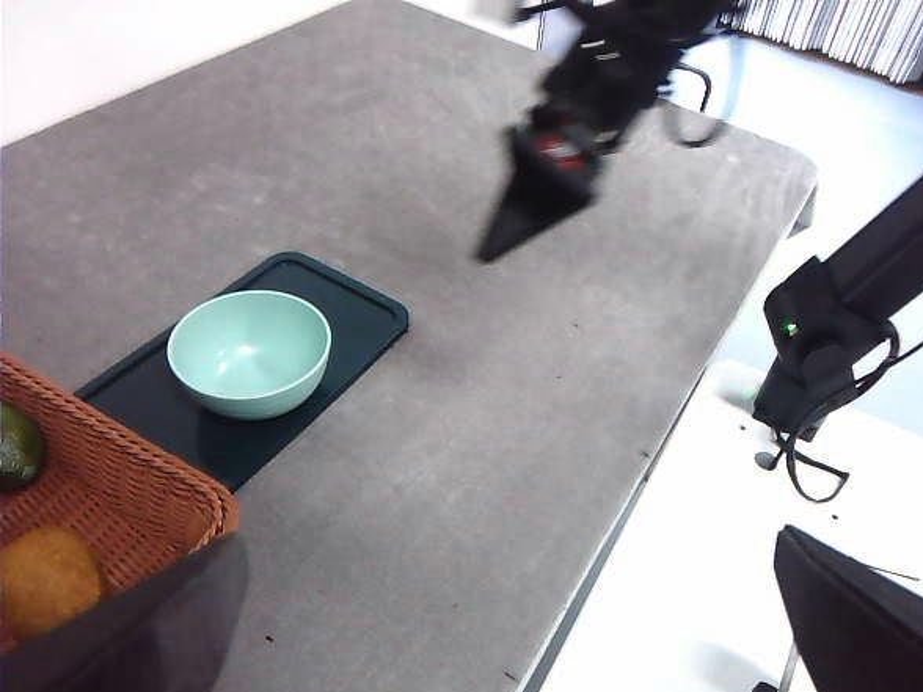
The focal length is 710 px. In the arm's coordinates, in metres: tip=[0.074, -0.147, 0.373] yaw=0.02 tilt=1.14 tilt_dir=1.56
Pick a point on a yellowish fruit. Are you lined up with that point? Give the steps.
Yellowish fruit: pixel (47, 579)
Spot straight below the gripper: below the picture
Gap right in the picture ≈ -0.252 m
Gap up in the picture ≈ 0.144 m
Picture right, in the arm's axes = (cos(yaw), sin(yaw)) = (cos(0.02), sin(0.02)) = (1.000, 0.020)
Picture up, in the arm's axes = (-sin(yaw), cos(yaw)) = (-0.020, 1.000)
Move = gap right × picture right + gap up × picture up = -0.252 × (1.000, 0.020) + 0.144 × (-0.020, 1.000) = (-0.255, 0.139) m
Target = tip + move = (0.074, -0.147) + (-0.255, 0.139) = (-0.181, -0.008) m
Length of the move = √((-0.255)² + 0.139²) = 0.290 m
Lined up (within 0.02 m)? 0.290 ≥ 0.02, so no
